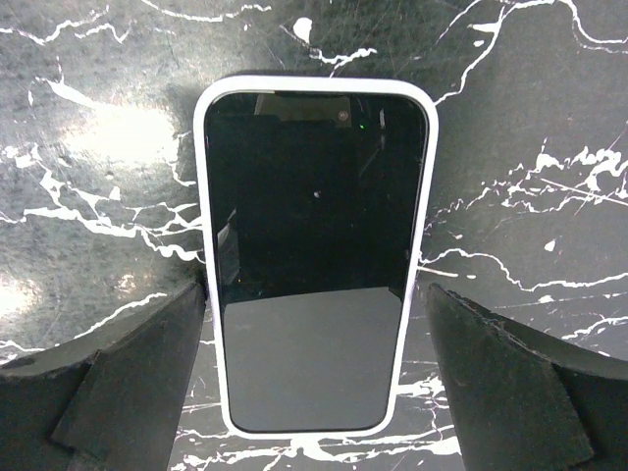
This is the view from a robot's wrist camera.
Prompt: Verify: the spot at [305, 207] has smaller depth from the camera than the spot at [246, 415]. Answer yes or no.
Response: Yes

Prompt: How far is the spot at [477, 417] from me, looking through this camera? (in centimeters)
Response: The spot at [477, 417] sits about 10.1 centimeters away.

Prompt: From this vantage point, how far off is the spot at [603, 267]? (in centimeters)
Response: Roughly 16.2 centimeters.

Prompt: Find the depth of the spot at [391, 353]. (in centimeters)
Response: Maybe 17.1 centimeters.

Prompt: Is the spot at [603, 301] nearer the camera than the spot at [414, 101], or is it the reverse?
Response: The closer one is the spot at [414, 101].

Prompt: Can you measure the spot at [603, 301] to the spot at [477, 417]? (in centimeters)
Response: Roughly 11.1 centimeters in a straight line.

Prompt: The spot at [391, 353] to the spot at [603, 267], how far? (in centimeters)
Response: Somewhere around 9.8 centimeters.

